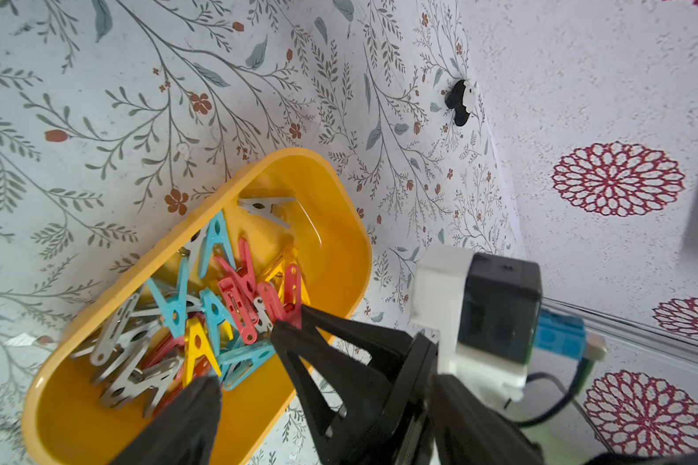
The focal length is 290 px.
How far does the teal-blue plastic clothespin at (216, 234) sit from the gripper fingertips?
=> About 7.2in from the teal-blue plastic clothespin at (216, 234).
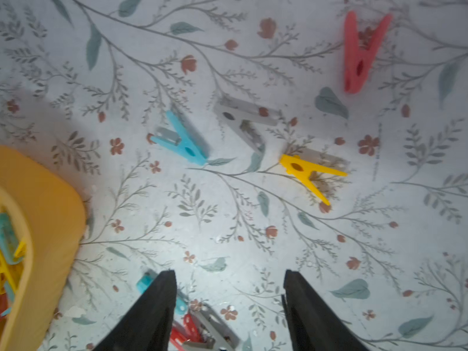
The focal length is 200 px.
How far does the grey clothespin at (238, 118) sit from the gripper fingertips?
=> About 4.7in from the grey clothespin at (238, 118).
